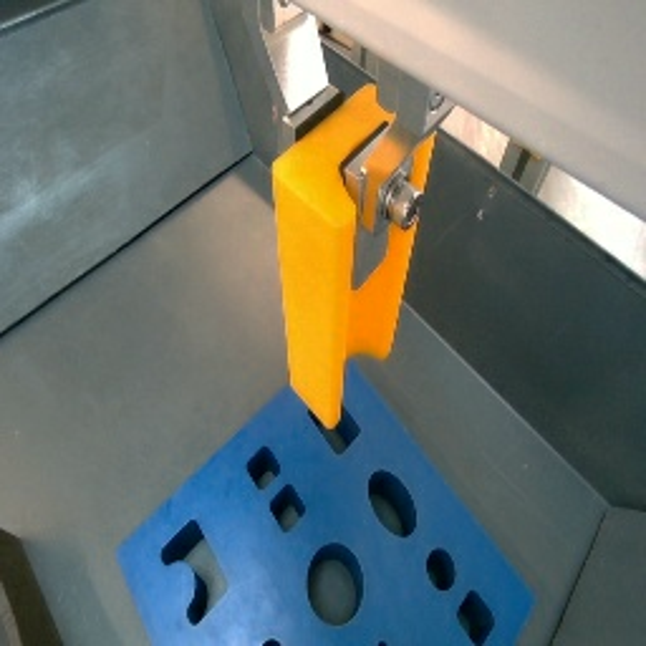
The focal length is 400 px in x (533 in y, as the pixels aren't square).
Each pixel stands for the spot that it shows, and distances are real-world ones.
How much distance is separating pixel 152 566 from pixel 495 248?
35.7 centimetres

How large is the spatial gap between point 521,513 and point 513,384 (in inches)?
3.75

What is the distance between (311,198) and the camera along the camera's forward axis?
0.370 feet

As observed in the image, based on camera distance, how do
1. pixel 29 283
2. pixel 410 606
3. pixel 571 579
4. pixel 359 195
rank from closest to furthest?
pixel 359 195 < pixel 410 606 < pixel 571 579 < pixel 29 283

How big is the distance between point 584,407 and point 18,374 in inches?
22.17

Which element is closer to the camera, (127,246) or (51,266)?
(51,266)

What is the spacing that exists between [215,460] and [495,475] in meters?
0.267

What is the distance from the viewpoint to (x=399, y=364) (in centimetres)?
43.5

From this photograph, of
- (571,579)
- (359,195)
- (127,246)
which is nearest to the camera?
(359,195)

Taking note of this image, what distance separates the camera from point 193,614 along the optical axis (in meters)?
0.294

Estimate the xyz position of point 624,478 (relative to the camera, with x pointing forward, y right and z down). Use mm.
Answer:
(356, 282, 106)

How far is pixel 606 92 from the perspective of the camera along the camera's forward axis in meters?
0.057

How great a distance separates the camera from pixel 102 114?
17.97 inches

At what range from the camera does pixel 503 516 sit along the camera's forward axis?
367mm

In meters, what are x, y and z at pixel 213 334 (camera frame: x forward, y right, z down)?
(0.441, -0.115, 0.010)

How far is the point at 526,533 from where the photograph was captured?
36.1cm

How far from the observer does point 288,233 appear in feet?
0.417

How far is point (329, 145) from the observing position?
123 mm

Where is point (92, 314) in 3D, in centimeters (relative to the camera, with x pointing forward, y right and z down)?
(44.7, -25.6, -0.7)

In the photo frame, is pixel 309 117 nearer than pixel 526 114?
No

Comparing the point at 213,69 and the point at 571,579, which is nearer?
the point at 571,579

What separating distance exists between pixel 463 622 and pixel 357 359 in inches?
8.10

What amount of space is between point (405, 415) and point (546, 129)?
0.361 meters
